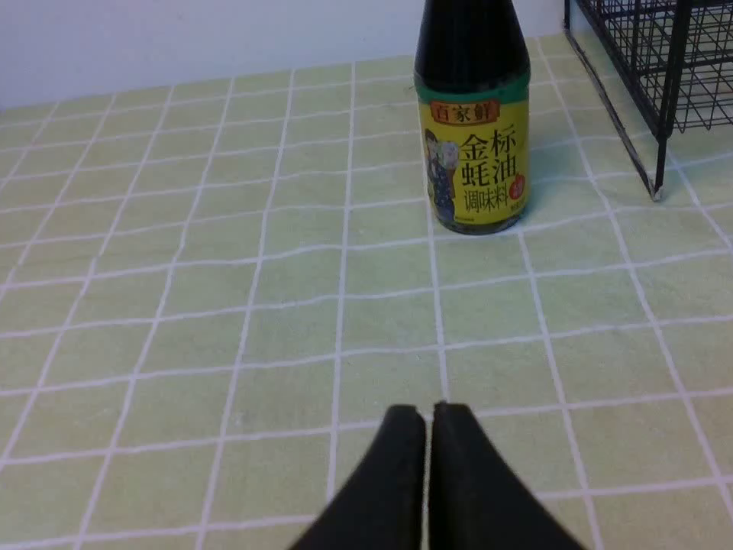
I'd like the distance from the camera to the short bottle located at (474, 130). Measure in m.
Close to 0.326 metres.
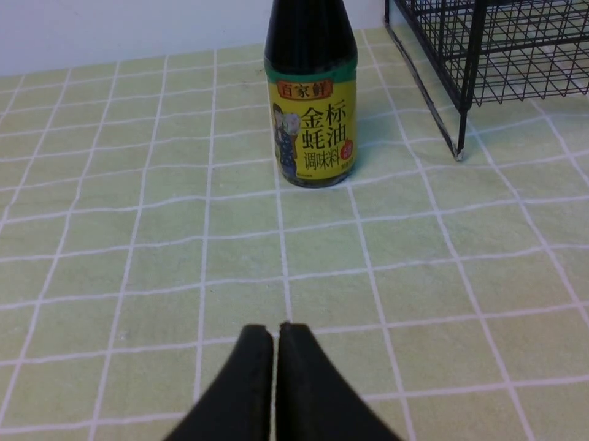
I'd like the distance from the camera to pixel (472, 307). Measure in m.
Close to 0.291 metres.
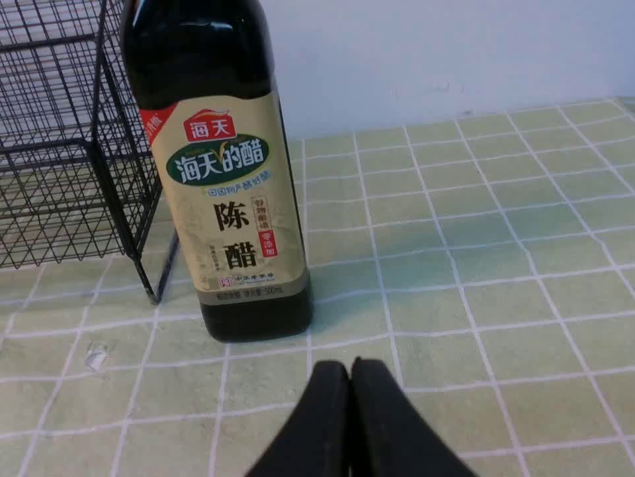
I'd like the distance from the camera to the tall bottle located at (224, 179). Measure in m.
Close to 0.285 metres.
